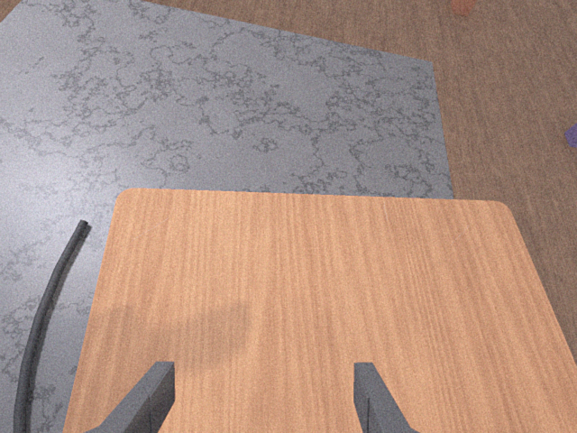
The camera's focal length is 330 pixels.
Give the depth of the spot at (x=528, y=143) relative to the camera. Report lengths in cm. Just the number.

149.2

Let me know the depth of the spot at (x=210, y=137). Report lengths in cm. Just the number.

36.5

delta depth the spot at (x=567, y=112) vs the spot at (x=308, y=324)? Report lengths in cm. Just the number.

136.3

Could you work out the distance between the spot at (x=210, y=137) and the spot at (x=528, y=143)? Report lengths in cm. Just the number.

163.2

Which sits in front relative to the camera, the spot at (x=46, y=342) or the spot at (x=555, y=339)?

spot at (x=46, y=342)

